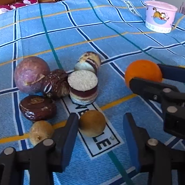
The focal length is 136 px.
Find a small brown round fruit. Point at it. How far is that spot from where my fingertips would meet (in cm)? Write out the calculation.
Where the fingertips would meet: at (100, 117), depth ≈ 13.1 cm
Small brown round fruit: at (92, 122), depth ≈ 12.0 cm
Forward = object depth - fingertip depth = 12.0 - 13.1 = -1.1 cm
Right of the fingertips ≈ -0.7 cm
Down from the fingertips ≈ 0.2 cm
Distance = sqrt(forward^2 + right^2 + down^2) = sqrt((-1.1)^2 + (-0.7)^2 + 0.2^2) = 1.3 cm
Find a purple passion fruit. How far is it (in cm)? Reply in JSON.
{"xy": [31, 75], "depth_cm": 13.9}
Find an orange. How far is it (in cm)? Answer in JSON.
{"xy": [143, 75], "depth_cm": 14.5}
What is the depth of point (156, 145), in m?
0.07
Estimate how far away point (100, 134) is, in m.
0.13
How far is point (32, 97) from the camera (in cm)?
13.3
